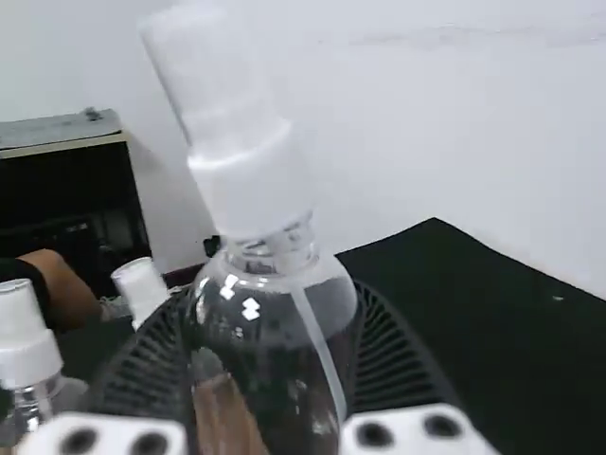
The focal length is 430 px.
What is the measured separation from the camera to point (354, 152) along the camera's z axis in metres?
0.772

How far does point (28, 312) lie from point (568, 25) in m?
0.468

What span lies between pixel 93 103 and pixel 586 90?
1375 millimetres

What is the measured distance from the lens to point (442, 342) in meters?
0.356

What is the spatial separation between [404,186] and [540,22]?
0.969ft

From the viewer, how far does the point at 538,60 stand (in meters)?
0.424

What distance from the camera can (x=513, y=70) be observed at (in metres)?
0.451

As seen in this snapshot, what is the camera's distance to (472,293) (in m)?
0.413

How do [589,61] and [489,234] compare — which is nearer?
[589,61]

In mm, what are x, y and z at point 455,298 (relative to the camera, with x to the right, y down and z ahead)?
(150, 72, 409)

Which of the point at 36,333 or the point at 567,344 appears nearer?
the point at 36,333

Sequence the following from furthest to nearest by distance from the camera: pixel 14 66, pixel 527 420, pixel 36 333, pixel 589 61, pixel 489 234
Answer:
1. pixel 14 66
2. pixel 489 234
3. pixel 589 61
4. pixel 527 420
5. pixel 36 333

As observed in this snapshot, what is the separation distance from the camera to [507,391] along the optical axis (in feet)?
1.002

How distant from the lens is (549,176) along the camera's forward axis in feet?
1.465

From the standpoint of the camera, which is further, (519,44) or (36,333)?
(519,44)

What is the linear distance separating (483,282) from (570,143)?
157 millimetres

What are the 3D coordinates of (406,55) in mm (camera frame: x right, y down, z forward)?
(147, -225, 584)

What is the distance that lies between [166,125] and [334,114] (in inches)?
31.55

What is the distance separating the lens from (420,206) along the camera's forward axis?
64.0 cm

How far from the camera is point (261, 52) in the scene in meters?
0.993

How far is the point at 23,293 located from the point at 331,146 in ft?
2.284

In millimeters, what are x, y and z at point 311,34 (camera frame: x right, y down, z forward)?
(24, -339, 782)

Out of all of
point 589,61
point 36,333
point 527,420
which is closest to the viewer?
point 36,333
